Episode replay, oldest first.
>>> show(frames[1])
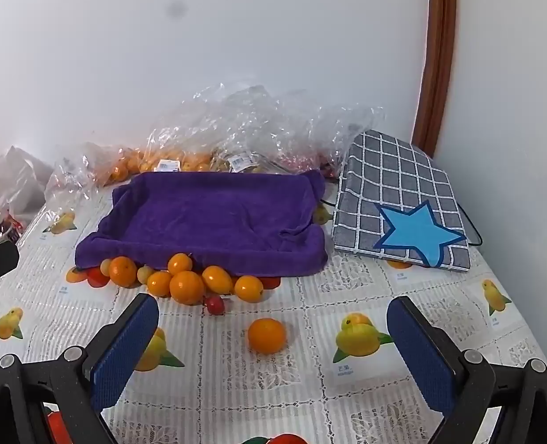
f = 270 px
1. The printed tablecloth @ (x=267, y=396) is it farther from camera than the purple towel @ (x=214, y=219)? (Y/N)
N
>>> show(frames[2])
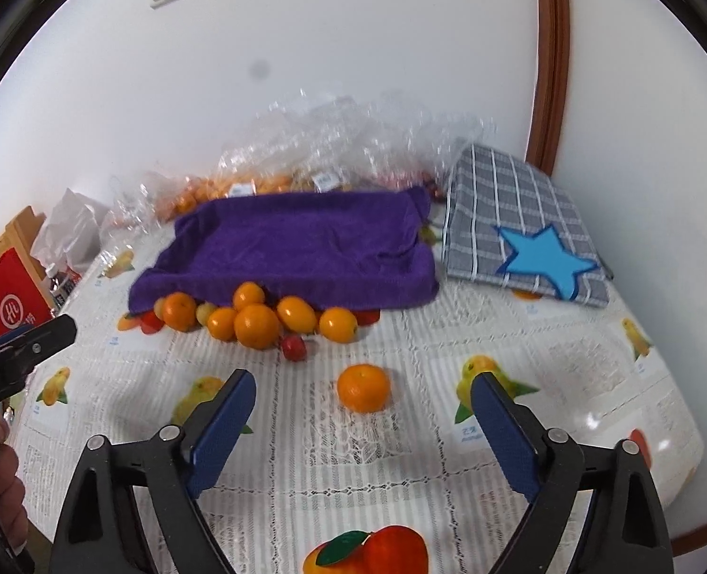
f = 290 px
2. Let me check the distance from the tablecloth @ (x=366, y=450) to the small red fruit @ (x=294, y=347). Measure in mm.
106 mm
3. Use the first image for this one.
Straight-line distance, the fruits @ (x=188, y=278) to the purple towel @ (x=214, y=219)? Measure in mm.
157 mm
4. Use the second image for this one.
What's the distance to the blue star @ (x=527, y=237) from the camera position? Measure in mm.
355 mm
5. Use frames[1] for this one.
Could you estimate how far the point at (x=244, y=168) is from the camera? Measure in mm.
541 mm
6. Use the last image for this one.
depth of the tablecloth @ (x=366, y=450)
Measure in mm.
190 mm
